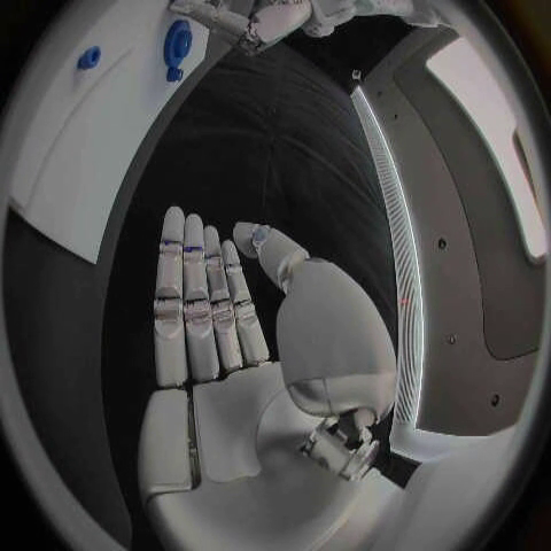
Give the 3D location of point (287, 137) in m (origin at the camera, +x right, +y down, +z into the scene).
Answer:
(0.108, -0.718, 0.855)

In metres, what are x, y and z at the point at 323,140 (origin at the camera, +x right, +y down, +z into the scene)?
(0.422, -0.869, 1.031)

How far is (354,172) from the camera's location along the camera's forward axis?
3.742ft

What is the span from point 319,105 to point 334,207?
107.5cm

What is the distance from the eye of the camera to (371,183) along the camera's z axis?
4.150ft

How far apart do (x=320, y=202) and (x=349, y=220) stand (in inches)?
10.27

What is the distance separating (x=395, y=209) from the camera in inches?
47.92

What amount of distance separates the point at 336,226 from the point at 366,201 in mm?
561

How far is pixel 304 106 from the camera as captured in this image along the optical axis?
1043mm

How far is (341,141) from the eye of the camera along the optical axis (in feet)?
3.84

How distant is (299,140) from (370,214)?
75.4cm

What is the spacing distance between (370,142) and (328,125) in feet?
2.79

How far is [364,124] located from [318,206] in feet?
6.07

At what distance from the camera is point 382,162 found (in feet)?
4.41

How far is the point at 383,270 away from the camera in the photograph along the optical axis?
1.04m

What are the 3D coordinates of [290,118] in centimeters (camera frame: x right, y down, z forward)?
(14.8, -92.0, 91.5)

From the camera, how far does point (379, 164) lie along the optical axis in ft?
4.53

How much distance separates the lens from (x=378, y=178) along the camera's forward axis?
1.39 metres
